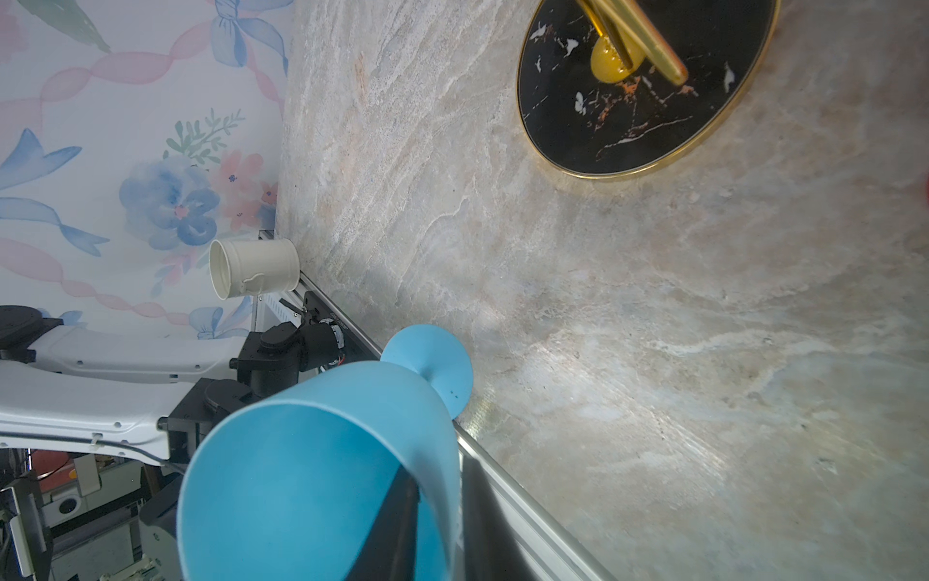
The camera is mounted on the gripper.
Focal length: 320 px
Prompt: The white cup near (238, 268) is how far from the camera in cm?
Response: 51.0 centimetres

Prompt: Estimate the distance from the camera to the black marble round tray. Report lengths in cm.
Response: 24.1 centimetres

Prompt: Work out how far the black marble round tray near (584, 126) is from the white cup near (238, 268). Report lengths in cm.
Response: 50.7 centimetres

